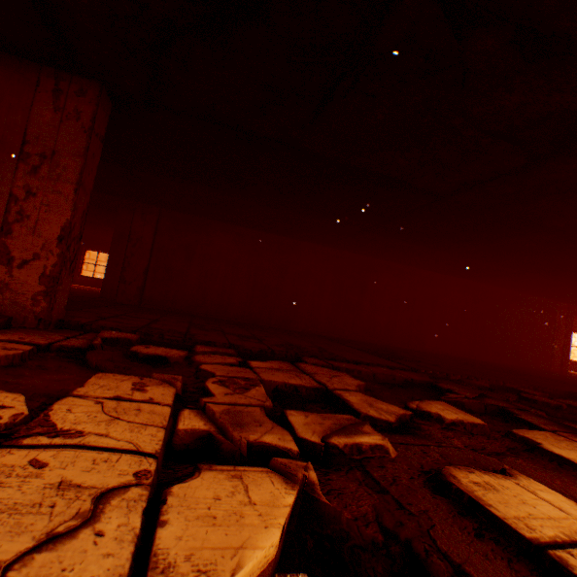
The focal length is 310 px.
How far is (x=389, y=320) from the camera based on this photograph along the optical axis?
10013 mm

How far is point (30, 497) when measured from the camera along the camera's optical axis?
2.72 feet

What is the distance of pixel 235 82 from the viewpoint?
308 centimetres

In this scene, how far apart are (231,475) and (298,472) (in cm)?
25

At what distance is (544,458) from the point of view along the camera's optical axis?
6.39ft

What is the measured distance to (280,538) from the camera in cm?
94

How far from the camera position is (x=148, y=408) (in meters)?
1.59

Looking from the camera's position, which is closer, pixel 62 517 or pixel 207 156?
pixel 62 517

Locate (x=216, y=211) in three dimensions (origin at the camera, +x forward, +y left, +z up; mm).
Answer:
(7670, 1795, 1916)

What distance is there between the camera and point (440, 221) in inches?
229

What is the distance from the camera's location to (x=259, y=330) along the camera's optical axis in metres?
6.82

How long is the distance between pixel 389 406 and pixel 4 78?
15.9 ft

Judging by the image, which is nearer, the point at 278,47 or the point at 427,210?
the point at 278,47

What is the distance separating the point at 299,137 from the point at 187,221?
5367 mm

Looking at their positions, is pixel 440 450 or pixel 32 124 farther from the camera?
pixel 32 124

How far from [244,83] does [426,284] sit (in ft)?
30.0

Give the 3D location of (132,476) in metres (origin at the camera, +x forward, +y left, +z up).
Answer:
(1.01, 0.51, -0.61)

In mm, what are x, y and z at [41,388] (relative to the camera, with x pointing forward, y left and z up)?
(1820, 1453, -584)

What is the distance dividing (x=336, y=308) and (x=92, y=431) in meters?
8.60

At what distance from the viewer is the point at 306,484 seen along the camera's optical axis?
1.19 metres

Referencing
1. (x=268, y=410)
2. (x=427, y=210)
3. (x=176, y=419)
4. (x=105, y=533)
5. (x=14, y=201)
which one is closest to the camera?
(x=105, y=533)

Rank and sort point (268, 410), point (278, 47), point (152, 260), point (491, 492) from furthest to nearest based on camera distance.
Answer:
point (152, 260) → point (278, 47) → point (268, 410) → point (491, 492)

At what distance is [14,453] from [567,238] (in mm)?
7571
